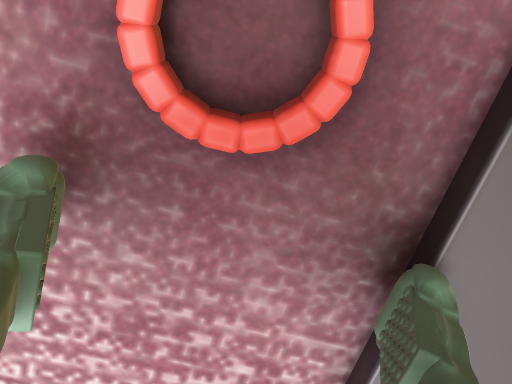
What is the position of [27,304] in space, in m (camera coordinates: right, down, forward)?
(-0.049, 0.024, 0.094)

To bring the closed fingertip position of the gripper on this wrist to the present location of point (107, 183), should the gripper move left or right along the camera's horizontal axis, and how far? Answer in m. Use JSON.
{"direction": "left", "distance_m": 0.040}

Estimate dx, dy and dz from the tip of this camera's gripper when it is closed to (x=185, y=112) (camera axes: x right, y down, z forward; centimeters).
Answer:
(-1.2, -4.0, -1.5)

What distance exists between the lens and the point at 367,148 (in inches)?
5.39

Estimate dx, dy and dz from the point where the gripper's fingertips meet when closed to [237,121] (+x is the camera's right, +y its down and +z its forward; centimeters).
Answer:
(0.2, -3.8, -1.2)

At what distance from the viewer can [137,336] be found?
0.16 meters

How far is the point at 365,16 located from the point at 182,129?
5.6cm

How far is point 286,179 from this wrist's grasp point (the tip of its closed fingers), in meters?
0.03

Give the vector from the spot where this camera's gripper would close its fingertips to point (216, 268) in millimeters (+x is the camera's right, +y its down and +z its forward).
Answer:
(-7, 8, 19)

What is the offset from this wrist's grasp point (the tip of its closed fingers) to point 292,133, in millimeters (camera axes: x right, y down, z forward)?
(17, -34, -12)

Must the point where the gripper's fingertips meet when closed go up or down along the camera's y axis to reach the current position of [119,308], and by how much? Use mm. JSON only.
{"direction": "down", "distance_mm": 24}

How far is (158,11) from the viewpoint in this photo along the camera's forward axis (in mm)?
114

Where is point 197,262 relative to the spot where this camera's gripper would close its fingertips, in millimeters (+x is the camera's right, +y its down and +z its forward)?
(-13, 6, 18)

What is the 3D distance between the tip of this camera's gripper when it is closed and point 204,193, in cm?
2.2

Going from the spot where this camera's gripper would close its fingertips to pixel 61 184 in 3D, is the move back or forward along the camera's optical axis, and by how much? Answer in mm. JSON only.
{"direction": "back", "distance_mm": 18}

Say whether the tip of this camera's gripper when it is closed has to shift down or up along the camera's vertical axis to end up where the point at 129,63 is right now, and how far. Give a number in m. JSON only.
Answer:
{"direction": "up", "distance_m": 0.052}

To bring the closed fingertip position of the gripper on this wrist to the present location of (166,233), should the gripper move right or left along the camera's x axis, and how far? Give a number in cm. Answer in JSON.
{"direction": "left", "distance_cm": 2.3}

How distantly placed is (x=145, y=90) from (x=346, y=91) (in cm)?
5.4

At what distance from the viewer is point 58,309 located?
0.16 m
